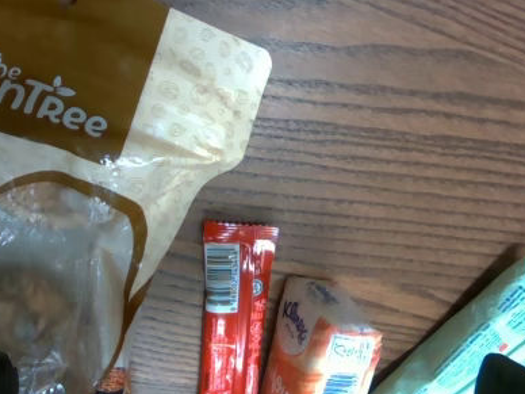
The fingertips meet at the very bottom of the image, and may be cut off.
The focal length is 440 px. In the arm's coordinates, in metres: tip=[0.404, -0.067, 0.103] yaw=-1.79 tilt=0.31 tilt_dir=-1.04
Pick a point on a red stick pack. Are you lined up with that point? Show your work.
Red stick pack: pixel (237, 243)
Going straight down, the gripper lands at: (182, 238)
Error right in the picture ≈ 0.023 m
Error up in the picture ≈ -0.001 m
Picture right, in the arm's axes = (cos(yaw), sin(yaw)) = (cos(-1.79), sin(-1.79)) = (-0.217, -0.976)
Picture up, in the arm's axes = (-sin(yaw), cos(yaw)) = (0.976, -0.217)
Move = error right × picture right + error up × picture up = 0.023 × (-0.217, -0.976) + (-0.001) × (0.976, -0.217) = (-0.006, -0.022) m
Goal = tip + move = (0.404, -0.067) + (-0.006, -0.022) = (0.398, -0.089) m
Distance to move = √((-0.006)² + (-0.022)²) = 0.023 m
Lined up (within 0.02 m)? 0.023 ≥ 0.02, so no
